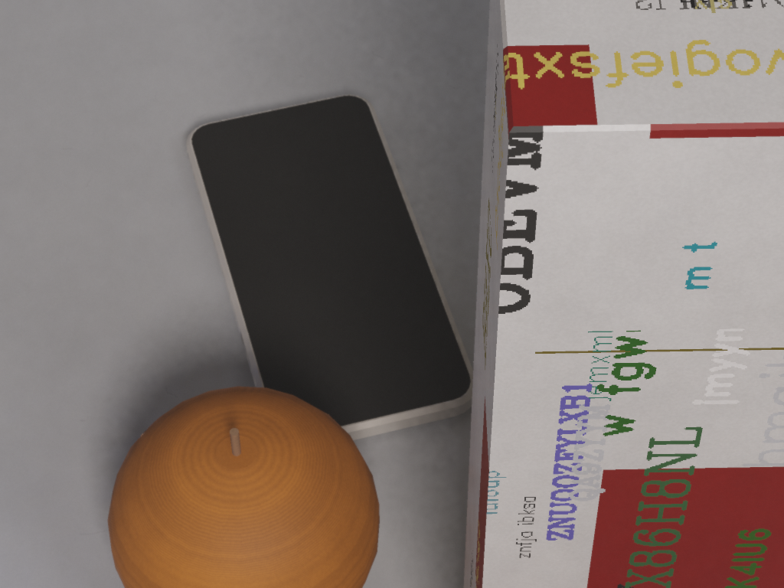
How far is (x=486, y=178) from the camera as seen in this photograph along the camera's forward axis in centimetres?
44.5

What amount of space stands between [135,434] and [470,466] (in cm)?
15.0

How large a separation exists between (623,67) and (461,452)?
294 mm

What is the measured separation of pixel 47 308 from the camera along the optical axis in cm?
69.0

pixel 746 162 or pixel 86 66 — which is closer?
pixel 746 162

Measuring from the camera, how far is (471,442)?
543 millimetres

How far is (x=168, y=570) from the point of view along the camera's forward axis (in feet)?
1.848

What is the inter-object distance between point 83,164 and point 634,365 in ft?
1.152

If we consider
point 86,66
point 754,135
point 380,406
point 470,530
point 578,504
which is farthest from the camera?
point 86,66

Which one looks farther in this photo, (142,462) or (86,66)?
(86,66)

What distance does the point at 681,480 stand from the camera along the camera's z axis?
18.04 inches

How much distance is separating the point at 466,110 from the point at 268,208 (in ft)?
0.290

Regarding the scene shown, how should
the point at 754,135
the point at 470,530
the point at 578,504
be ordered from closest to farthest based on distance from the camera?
the point at 754,135 → the point at 578,504 → the point at 470,530

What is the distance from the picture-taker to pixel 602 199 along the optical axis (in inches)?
15.02

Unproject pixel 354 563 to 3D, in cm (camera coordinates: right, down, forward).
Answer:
(-1.0, 7.6, 57.6)

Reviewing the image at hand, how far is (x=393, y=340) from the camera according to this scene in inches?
26.42

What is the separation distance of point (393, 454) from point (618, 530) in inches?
7.32

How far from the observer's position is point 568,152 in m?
0.371

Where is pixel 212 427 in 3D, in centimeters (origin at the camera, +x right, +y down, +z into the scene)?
(-5.0, 3.7, 57.4)

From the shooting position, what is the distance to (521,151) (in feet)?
1.216

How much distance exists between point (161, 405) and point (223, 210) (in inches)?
3.07

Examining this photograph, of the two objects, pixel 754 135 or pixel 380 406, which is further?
pixel 380 406

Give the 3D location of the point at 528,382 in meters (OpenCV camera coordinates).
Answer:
(0.029, 0.018, 0.427)
